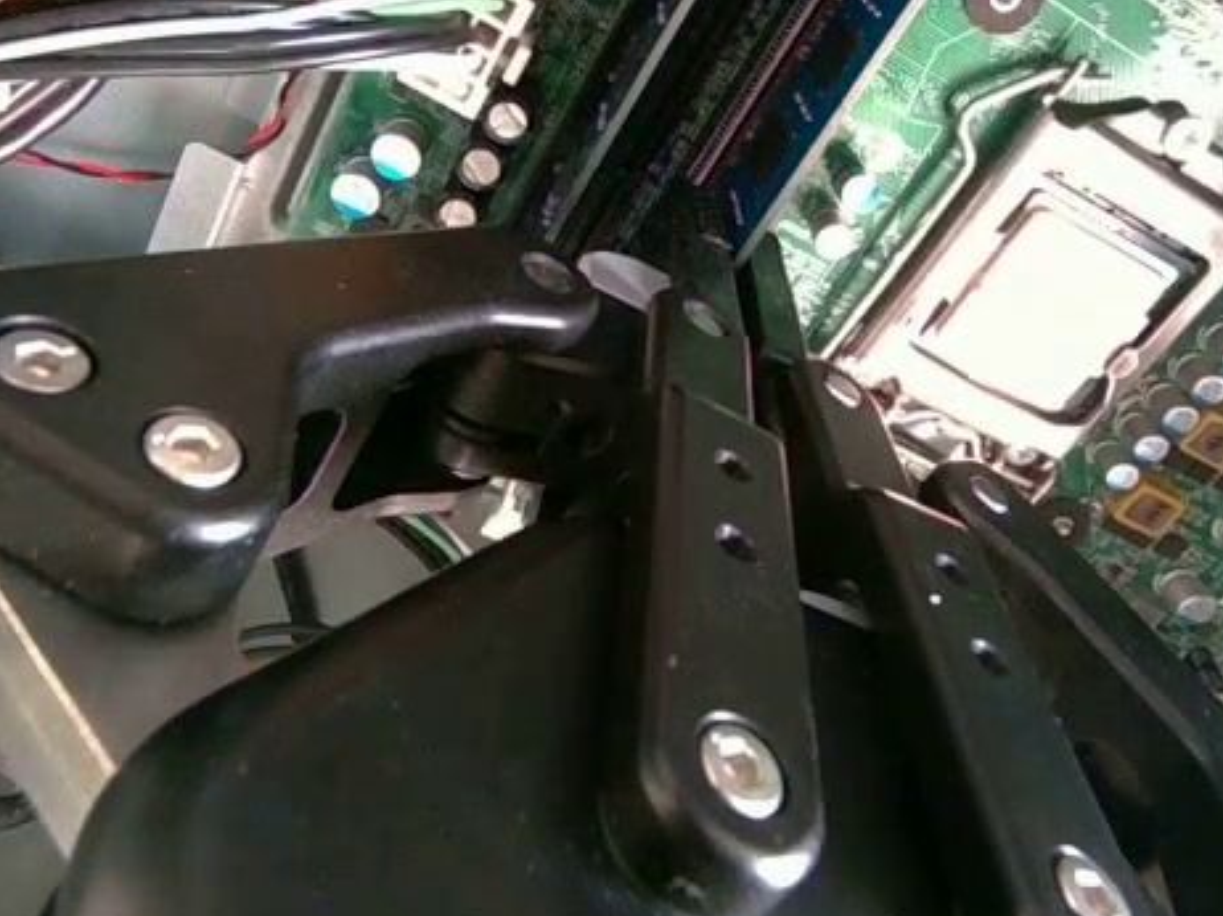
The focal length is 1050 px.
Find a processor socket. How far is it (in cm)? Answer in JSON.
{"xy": [1086, 255], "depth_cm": 17.2}
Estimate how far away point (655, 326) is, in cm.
12.3
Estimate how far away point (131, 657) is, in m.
0.07
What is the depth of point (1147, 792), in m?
0.09
